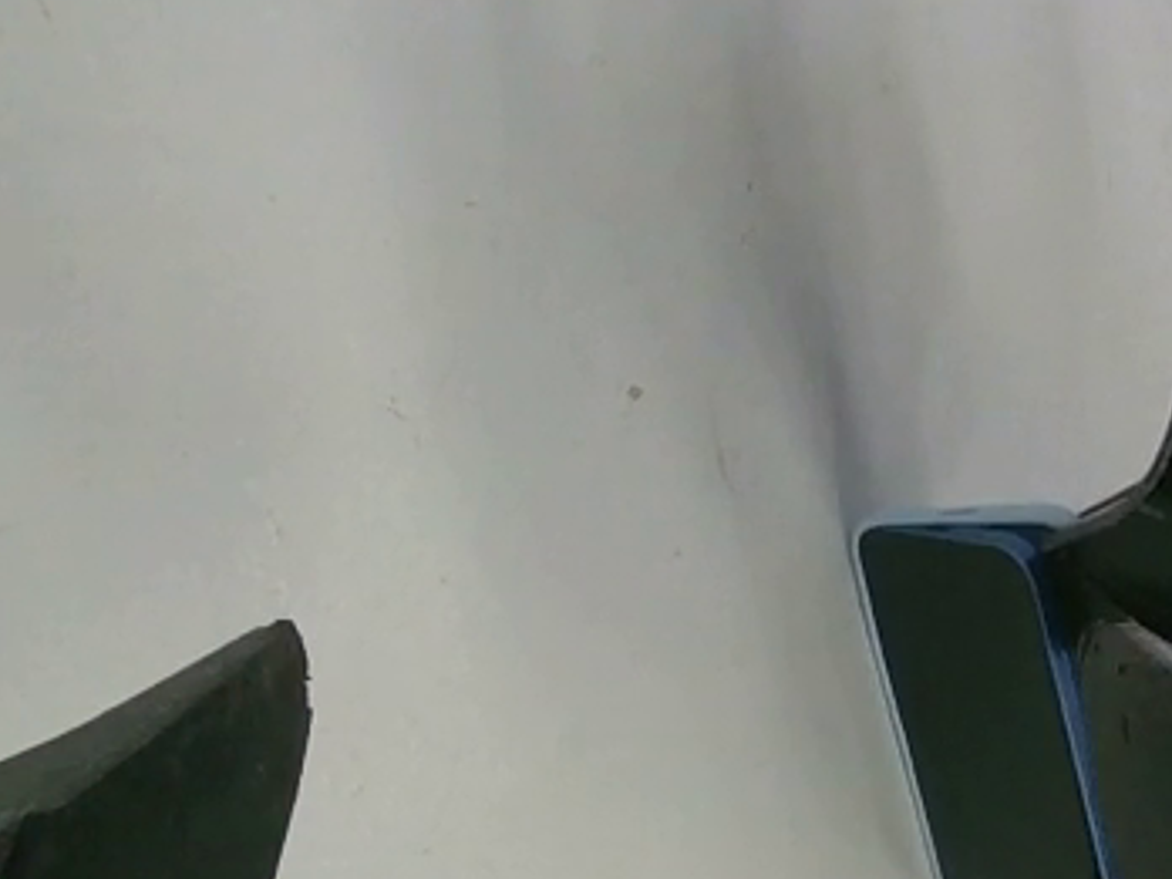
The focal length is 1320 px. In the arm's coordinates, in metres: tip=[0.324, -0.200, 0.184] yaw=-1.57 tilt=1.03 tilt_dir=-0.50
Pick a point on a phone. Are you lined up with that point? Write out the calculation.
Phone: pixel (958, 594)
Going straight down, the gripper lands at: (203, 567)
Offset right in the image ~ 0.203 m
Offset up in the image ~ -0.017 m
Image right, in the arm's axes = (cos(yaw), sin(yaw)) = (cos(-1.57), sin(-1.57)) = (0.001, -1.000)
Image up, in the arm's axes = (-sin(yaw), cos(yaw)) = (1.000, 0.001)
Move = offset right * image right + offset up * image up = 0.203 * (0.001, -1.000) + (-0.017) * (1.000, 0.001) = (-0.017, -0.203) m
Target = tip + move = (0.324, -0.200) + (-0.017, -0.203) = (0.307, -0.403) m
Length of the move = sqrt((-0.017)**2 + (-0.203)**2) = 0.204 m
Lined up (within 0.02 m)? 0.204 >= 0.02, so no
